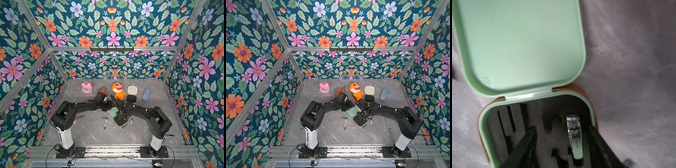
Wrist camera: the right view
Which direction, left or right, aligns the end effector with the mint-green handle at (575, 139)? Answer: right
